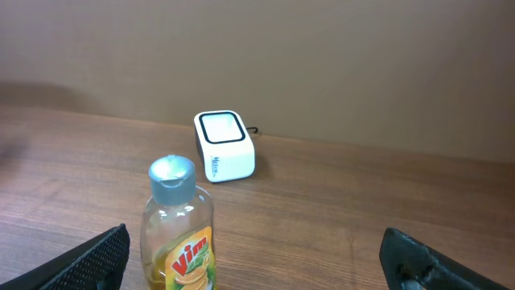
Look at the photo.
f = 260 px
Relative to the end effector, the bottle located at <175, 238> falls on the left.
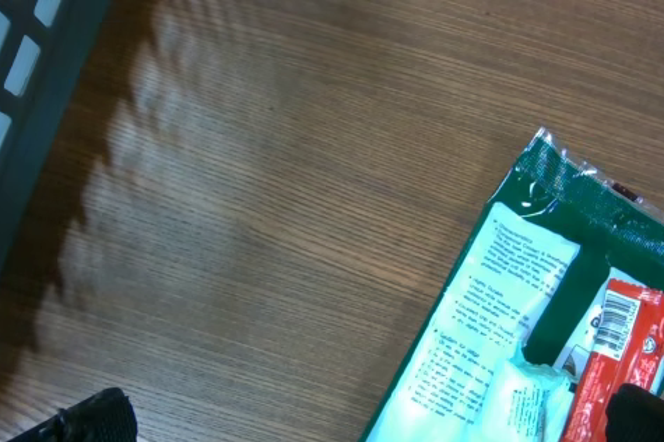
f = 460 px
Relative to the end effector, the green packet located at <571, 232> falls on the right.
